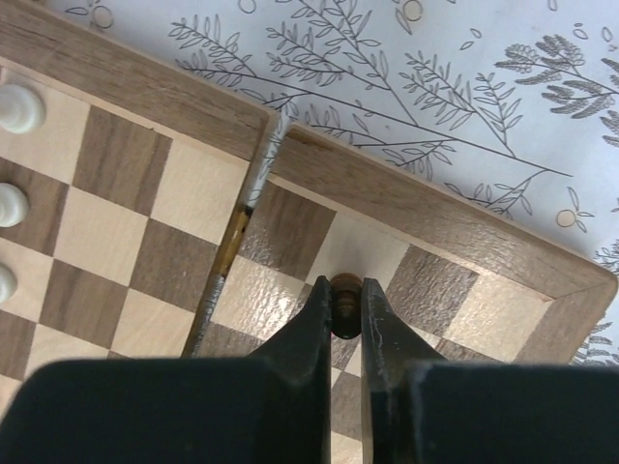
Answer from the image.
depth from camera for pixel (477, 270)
15 cm

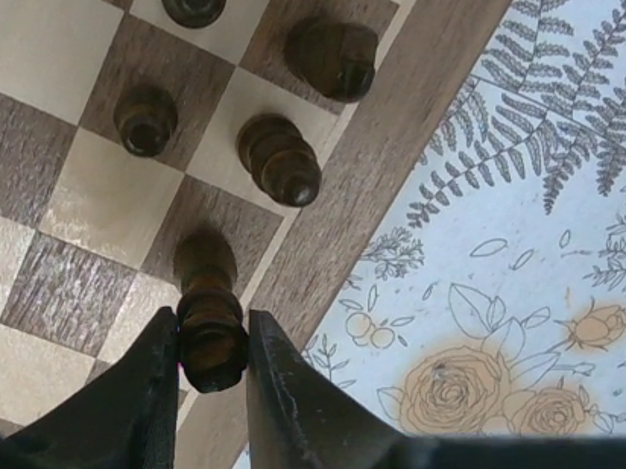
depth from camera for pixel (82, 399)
9 cm

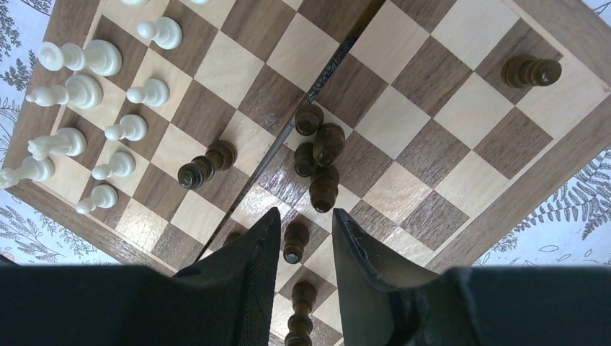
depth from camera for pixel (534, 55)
16 cm

